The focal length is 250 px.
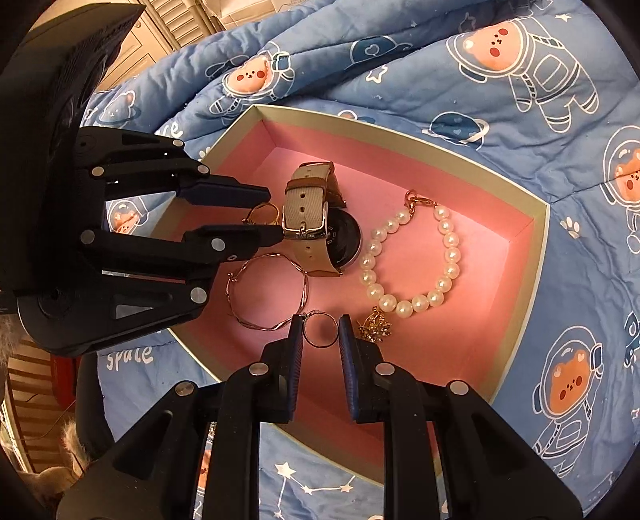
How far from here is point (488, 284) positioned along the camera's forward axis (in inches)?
4.83

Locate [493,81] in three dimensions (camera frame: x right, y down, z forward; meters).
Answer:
(0.117, -0.119, 0.100)

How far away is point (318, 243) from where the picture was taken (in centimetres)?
10.5

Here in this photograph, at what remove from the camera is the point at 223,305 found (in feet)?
0.514

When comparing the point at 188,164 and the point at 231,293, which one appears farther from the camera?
the point at 231,293

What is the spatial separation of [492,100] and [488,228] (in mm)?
94

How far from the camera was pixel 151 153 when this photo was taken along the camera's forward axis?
10.7cm

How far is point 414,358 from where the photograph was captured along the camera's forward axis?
121 millimetres

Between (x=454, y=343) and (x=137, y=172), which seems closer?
(x=137, y=172)

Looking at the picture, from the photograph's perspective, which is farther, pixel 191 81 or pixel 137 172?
pixel 191 81

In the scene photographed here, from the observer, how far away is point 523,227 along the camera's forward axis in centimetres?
10.6

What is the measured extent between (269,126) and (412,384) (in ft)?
0.614

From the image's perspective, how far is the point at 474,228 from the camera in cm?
13.4

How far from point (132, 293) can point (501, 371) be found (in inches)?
5.62

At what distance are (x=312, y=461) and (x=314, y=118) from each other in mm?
211

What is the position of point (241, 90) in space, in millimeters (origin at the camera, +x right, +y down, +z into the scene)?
(-69, -148, 172)

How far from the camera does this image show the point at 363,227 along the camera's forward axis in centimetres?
15.2

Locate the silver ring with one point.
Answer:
(320,330)
